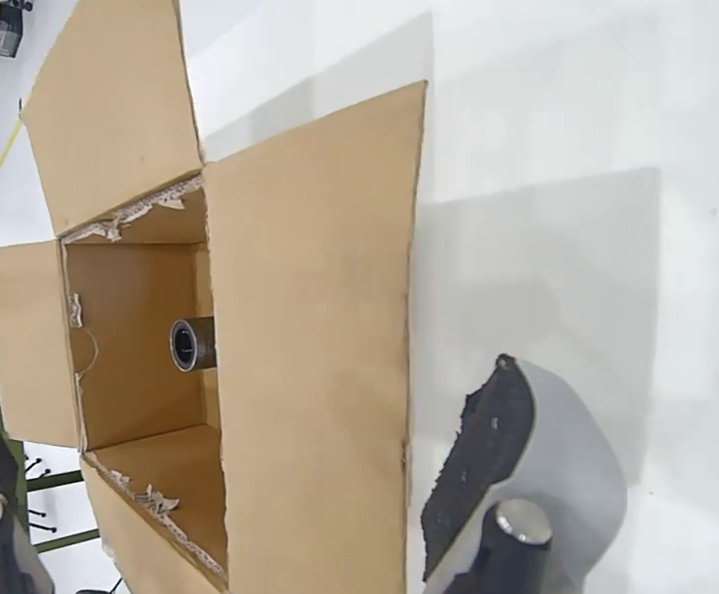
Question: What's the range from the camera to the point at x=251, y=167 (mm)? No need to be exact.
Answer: About 200 millimeters.

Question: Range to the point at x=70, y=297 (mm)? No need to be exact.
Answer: About 430 millimeters.

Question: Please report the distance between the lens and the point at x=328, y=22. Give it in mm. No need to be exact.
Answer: About 391 millimeters.

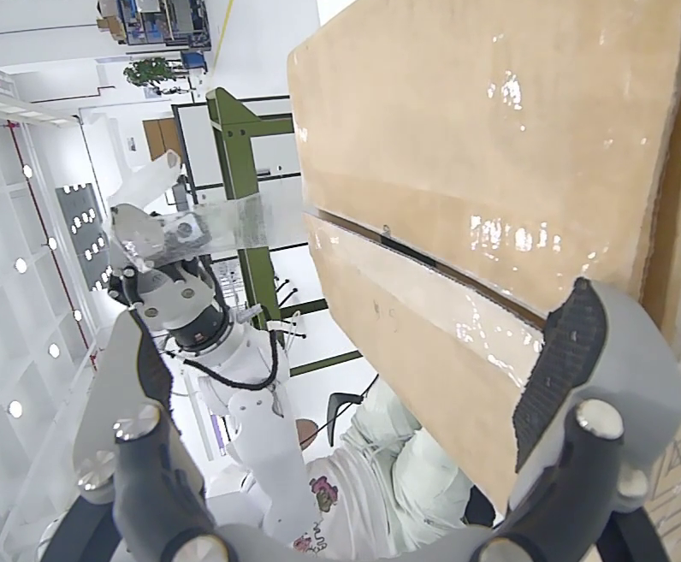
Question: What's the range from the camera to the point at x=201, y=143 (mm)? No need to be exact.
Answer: About 1685 millimeters.

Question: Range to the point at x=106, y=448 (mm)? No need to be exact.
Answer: About 83 millimeters.

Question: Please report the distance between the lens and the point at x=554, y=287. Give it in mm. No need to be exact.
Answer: About 114 millimeters.

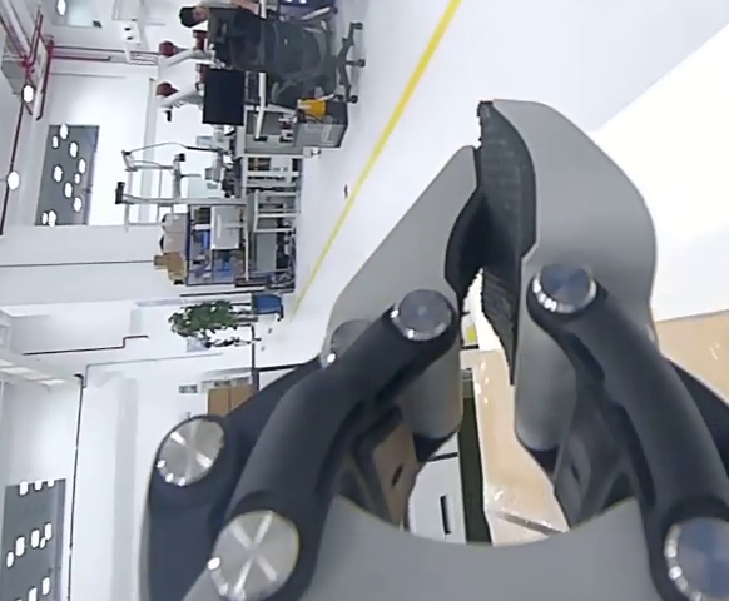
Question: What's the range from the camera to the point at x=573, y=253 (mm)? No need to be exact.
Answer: About 91 millimeters.

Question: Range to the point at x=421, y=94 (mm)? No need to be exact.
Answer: About 3050 millimeters.

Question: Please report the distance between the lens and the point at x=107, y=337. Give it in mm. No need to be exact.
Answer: About 7446 millimeters.

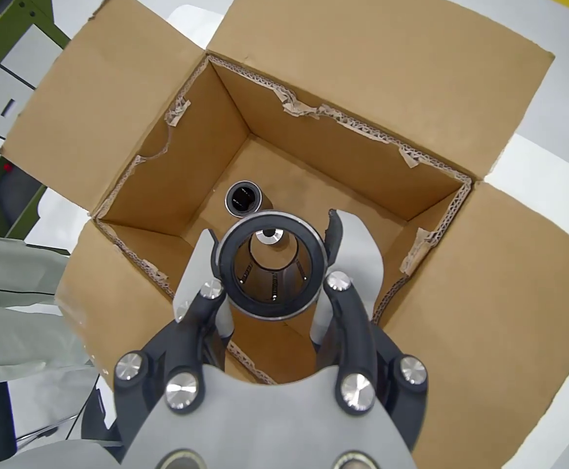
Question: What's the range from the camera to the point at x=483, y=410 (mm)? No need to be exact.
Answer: About 149 millimeters.

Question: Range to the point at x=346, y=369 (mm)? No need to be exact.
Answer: About 64 millimeters.

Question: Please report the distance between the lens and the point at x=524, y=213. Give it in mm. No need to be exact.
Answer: About 164 millimeters.

